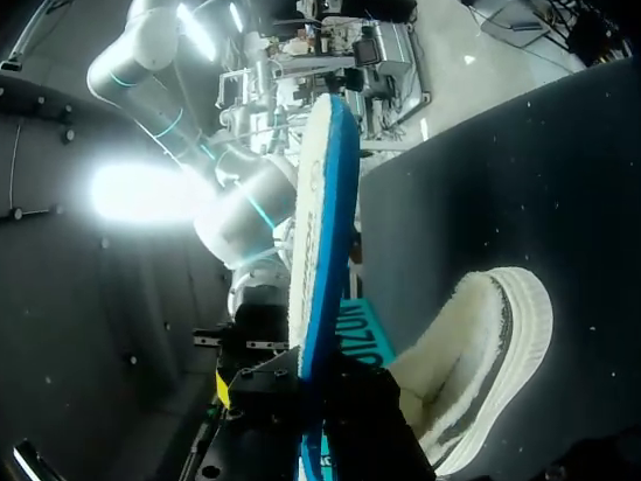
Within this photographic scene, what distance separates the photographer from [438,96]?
4.073 feet

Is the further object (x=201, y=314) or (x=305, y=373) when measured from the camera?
(x=201, y=314)

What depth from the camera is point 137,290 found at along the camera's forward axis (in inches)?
85.40

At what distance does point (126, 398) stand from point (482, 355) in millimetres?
2985

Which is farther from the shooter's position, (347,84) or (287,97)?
(287,97)

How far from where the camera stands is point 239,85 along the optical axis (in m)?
1.67

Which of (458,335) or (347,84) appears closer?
(458,335)

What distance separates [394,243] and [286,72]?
6.141 ft

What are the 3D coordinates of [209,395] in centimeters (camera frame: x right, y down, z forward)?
(-163.5, 226.7, 285.3)

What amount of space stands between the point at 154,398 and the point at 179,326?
111.2 cm

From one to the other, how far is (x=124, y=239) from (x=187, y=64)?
2.74m

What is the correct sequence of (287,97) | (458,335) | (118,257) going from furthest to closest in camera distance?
1. (287,97)
2. (118,257)
3. (458,335)

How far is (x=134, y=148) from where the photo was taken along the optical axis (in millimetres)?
2105

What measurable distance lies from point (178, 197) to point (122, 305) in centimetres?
160.7

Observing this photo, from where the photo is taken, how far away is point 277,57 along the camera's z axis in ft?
4.92

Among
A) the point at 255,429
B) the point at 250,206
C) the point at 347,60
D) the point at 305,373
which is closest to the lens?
the point at 255,429

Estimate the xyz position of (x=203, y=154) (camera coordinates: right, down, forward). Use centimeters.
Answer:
(-29.2, -22.3, 55.0)

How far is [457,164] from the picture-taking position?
0.689ft

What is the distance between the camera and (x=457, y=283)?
0.740 feet

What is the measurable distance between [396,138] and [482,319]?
2.23m

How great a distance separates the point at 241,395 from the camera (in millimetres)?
63

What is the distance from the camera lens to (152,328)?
2.31 metres

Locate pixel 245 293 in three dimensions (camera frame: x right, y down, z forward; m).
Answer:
(-0.081, 0.057, 0.255)
